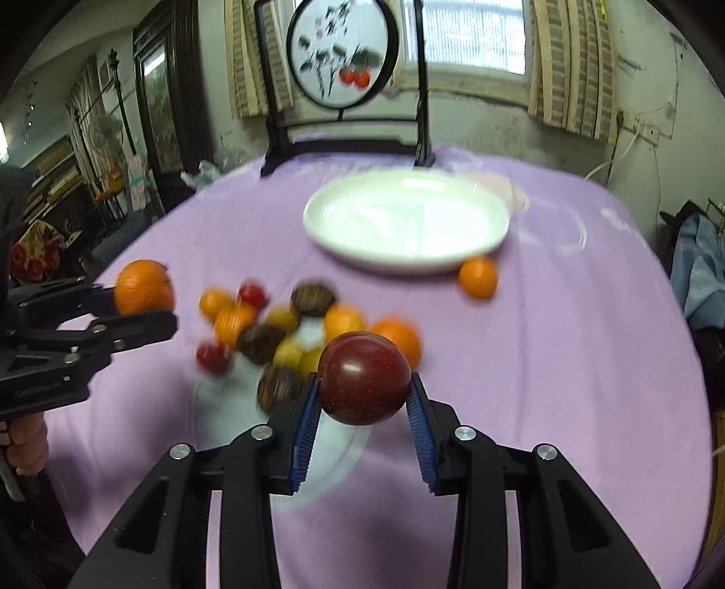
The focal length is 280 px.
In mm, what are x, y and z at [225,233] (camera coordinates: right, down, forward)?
(-209, -96, 387)

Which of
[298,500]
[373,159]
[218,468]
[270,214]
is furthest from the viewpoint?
[373,159]

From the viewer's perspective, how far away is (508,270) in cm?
27.4

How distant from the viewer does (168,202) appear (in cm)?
155.5

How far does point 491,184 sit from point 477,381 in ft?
1.176

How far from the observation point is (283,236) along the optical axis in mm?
357

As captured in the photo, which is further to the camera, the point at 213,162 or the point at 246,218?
the point at 213,162

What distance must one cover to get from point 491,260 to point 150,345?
0.394m

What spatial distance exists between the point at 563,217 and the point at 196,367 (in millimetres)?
510

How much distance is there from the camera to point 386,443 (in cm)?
16.7

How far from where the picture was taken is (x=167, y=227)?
1.435 feet

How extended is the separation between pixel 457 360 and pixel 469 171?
403 mm

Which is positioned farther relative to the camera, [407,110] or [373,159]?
[407,110]

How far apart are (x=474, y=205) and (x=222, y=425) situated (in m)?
0.388

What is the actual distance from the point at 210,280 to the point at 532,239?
40.5cm

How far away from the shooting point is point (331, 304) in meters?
0.248

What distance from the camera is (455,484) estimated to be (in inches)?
2.25

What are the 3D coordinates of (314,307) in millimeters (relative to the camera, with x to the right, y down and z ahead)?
(-42, 11, 240)

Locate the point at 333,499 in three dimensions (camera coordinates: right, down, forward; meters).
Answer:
(-0.018, 0.127, 0.140)

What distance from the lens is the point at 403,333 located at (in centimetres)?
18.2

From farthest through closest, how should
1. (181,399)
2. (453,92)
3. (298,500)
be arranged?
(453,92)
(181,399)
(298,500)

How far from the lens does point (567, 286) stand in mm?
245

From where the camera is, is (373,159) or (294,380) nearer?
(294,380)
